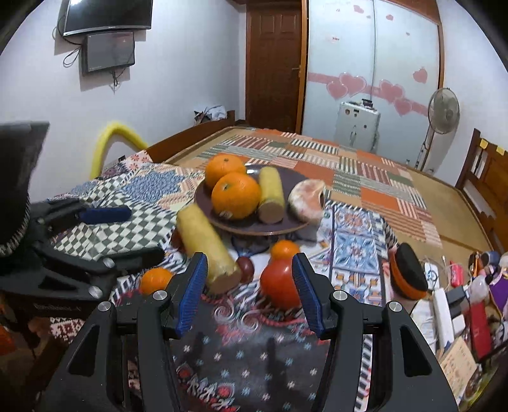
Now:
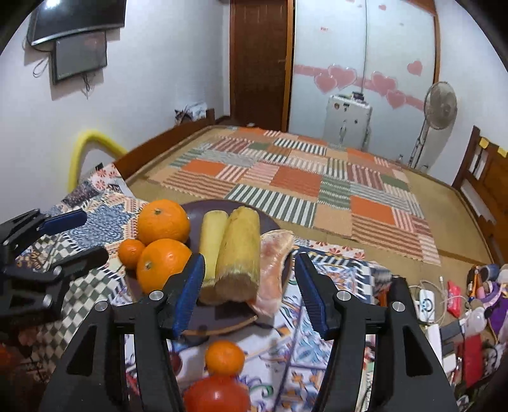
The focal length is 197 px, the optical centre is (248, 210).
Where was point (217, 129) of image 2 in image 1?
[237, 129]
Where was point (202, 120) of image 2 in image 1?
[223, 120]
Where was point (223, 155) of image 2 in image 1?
[246, 150]
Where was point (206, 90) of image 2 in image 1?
[223, 94]
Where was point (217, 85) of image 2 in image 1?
[233, 90]
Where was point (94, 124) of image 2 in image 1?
[120, 118]
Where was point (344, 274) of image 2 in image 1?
[360, 216]
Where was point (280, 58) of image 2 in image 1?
[294, 66]
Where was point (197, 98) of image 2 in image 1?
[216, 101]
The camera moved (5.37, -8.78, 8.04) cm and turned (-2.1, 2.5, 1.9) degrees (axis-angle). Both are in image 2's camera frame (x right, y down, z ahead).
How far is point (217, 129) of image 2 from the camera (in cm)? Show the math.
In image 1: (237, 129)
Lens distortion: too large to triangulate
Estimated depth: about 121.9 cm
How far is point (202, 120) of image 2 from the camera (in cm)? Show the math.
In image 1: (223, 120)
Lens distortion: too large to triangulate
Estimated depth: about 118.0 cm
